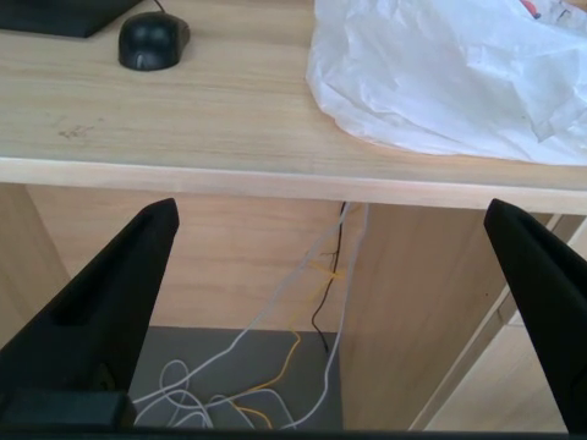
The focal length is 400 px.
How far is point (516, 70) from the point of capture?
0.629 feet

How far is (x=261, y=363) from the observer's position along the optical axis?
1.11 m

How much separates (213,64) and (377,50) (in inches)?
6.09

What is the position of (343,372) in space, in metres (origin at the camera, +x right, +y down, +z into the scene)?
(0.132, 0.399, 1.044)

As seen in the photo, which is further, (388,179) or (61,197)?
(61,197)

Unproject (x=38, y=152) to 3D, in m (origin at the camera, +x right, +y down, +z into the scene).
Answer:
(-0.152, -0.041, 0.246)

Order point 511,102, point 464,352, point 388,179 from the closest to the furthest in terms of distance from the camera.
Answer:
point 511,102
point 388,179
point 464,352

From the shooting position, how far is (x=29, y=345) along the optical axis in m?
0.07

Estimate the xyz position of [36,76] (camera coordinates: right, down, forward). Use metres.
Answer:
(-0.200, -0.112, 0.321)

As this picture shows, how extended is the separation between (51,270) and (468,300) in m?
0.92

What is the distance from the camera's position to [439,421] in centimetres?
49.8

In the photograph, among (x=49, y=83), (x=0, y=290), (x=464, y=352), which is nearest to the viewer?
(x=49, y=83)

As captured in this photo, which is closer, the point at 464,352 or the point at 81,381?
the point at 81,381

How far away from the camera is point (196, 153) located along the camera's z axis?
25.0 cm

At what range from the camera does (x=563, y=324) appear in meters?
0.09

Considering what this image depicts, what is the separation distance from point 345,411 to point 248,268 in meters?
0.44

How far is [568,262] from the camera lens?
0.10 meters

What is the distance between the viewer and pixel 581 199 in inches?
9.58

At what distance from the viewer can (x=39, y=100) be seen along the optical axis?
0.29m

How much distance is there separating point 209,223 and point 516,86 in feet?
2.55

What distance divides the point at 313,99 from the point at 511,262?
0.22 m

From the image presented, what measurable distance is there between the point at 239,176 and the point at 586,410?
193 millimetres
